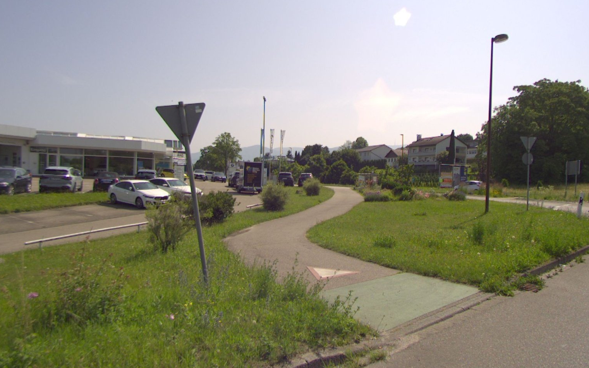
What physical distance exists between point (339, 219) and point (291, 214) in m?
3.15

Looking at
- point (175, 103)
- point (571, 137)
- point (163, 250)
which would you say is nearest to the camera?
point (175, 103)

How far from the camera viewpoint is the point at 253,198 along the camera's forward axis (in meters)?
27.4

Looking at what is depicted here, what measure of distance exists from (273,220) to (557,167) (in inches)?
2910

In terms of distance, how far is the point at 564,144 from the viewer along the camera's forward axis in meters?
76.0

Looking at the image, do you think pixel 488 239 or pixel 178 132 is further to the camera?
pixel 488 239

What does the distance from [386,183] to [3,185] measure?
27370 millimetres

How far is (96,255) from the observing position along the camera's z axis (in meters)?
9.84

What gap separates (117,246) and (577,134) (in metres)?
85.2

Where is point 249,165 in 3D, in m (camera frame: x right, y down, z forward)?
(-3.76, -1.48, 31.98)

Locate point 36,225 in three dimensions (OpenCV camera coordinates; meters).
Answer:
(-10.67, 1.65, 15.97)

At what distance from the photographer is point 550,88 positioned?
259 ft

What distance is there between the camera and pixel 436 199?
24.9m

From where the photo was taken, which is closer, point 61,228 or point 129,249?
point 129,249

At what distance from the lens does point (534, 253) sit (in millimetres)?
6649

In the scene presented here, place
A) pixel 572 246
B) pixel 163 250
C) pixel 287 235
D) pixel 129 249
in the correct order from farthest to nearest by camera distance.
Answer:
pixel 287 235, pixel 129 249, pixel 163 250, pixel 572 246

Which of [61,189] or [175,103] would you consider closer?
[175,103]

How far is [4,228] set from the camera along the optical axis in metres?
15.3

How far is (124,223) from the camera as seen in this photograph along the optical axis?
643 inches

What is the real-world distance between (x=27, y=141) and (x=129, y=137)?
1353cm

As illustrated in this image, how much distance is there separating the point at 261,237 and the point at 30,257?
607 centimetres

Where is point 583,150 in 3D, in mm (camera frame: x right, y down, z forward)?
(53566, -5926, 71027)

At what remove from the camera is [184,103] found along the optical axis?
4.61 meters
